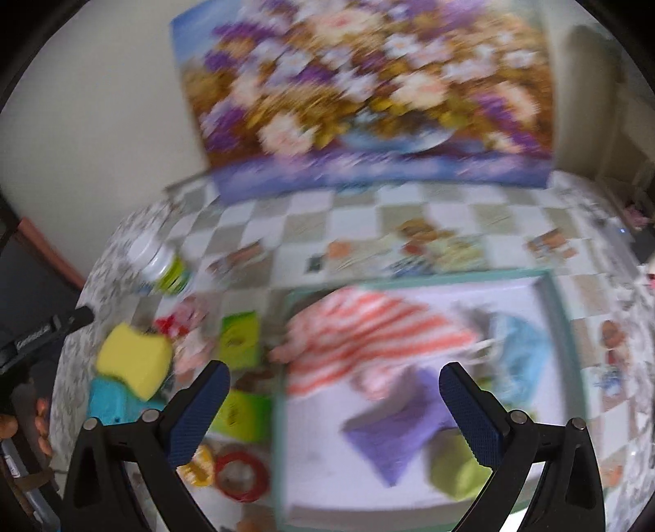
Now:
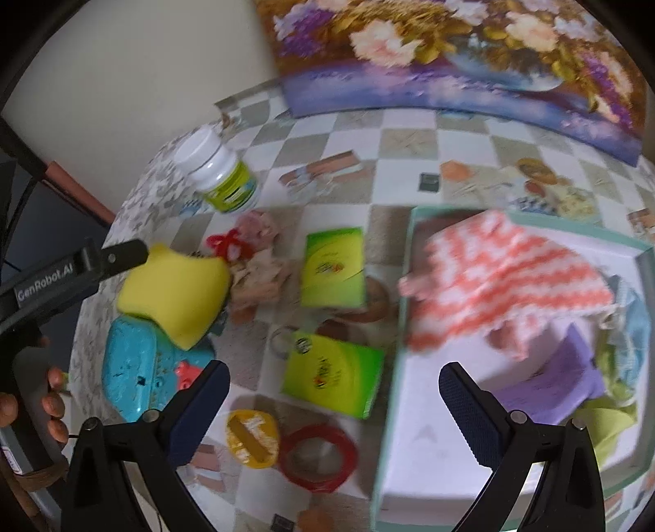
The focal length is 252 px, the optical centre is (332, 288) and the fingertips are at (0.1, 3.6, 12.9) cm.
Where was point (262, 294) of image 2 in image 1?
[195, 361]
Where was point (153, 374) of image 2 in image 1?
[124, 416]
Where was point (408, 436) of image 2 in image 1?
[301, 460]
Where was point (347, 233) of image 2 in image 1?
[247, 316]
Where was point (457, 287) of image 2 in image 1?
[311, 351]
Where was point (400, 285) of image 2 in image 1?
[271, 353]
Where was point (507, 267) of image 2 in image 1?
[363, 329]
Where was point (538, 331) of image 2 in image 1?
[393, 376]
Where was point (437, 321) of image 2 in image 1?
[300, 376]
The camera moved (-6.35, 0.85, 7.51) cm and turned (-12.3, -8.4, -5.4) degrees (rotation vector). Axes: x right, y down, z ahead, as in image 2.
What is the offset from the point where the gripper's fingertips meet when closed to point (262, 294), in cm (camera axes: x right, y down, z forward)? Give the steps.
In image 1: (195, 361)
Lens distortion: too large to triangulate
Depth by eye ~ 20.0 cm
Right of the camera = (x - centre x) * depth / focal length = (262 - 332) * 20.0 / 252 = -5.6 cm
Down from the camera = (y - centre y) * depth / focal length = (294 - 288) * 20.0 / 252 = 0.5 cm
Offset = (right, down, depth) - fingertips = (-5.6, 0.5, 20.0) - (0.1, 3.6, 12.9) = (-5.7, -3.1, 7.1) cm
Between the fingers? no
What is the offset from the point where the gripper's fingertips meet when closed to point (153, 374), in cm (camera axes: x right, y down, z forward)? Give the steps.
In image 1: (124, 416)
Lens distortion: too large to triangulate
Depth by eye ~ 13.6 cm
Right of the camera ~ -12.5 cm
Down from the camera ~ 6.0 cm
Offset = (right, down, depth) - fingertips = (-12.5, 6.0, 13.6) - (0.1, 3.6, 12.9) = (-12.6, 2.4, 0.7) cm
Between the fingers? no
